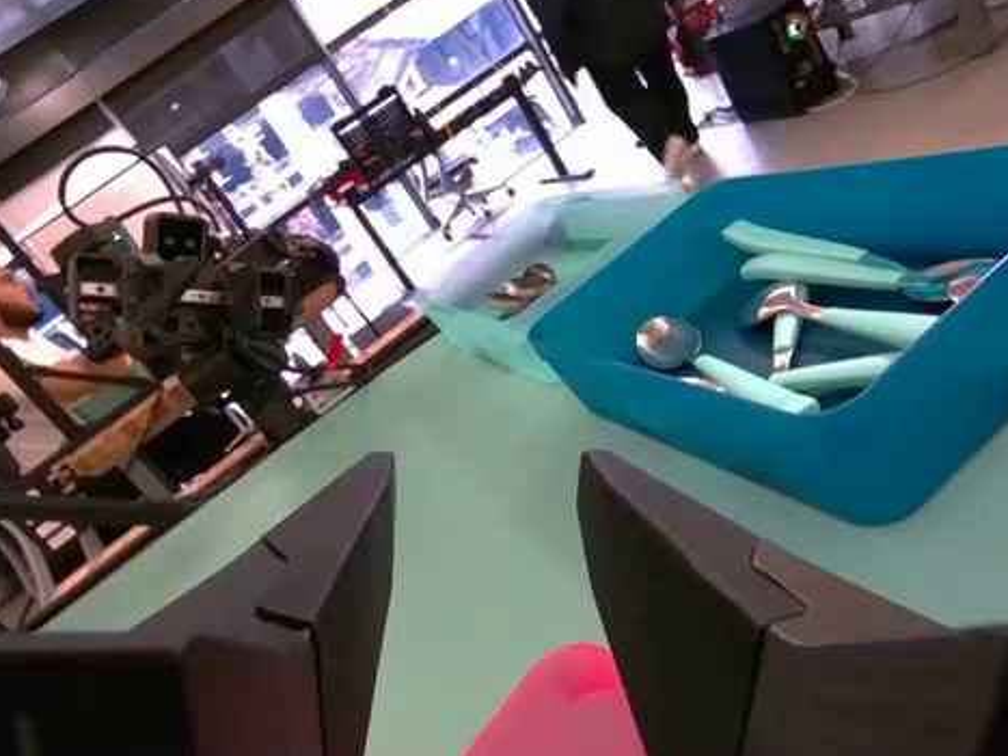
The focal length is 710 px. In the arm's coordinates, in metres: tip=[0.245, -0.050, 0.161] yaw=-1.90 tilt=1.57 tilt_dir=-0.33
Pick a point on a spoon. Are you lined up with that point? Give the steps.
Spoon: at (668, 338)
Where the gripper would land if lowered straight down: below the image
Gap right in the image ≈ 0.074 m
Gap up in the image ≈ 0.340 m
Image right, in the arm's axes = (cos(yaw), sin(yaw)) = (cos(-1.90), sin(-1.90)) = (-0.323, -0.946)
Image up, in the arm's axes = (-sin(yaw), cos(yaw)) = (0.946, -0.323)
Move = gap right × image right + gap up × image up = 0.074 × (-0.323, -0.946) + 0.340 × (0.946, -0.323) = (0.298, -0.180) m
Goal = tip + move = (0.245, -0.050) + (0.298, -0.180) = (0.543, -0.230) m
Length of the move = √(0.298² + (-0.180)²) = 0.348 m
Lined up (within 0.02 m)? 0.348 ≥ 0.02, so no
